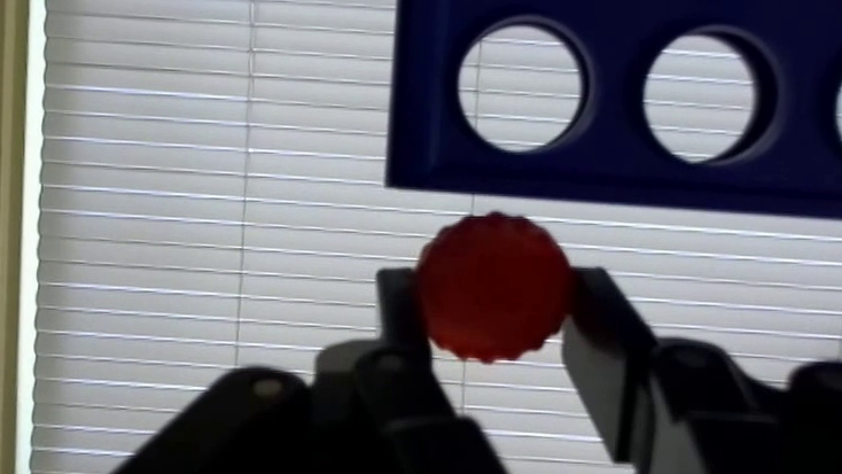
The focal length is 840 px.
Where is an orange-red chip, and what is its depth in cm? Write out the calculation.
Pixel: (494, 276)
Edges: (420, 298), (572, 275)
Apparent size = √((572 − 420)² + (298 − 275)²) = 154 px
Physical size ≈ 2.9 cm
Distance = focal length × physical size / apparent size = 840 × 2.9 / 154 = 15.8 cm
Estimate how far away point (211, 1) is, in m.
0.731
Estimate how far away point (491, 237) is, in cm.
15.6
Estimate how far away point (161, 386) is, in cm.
77.0
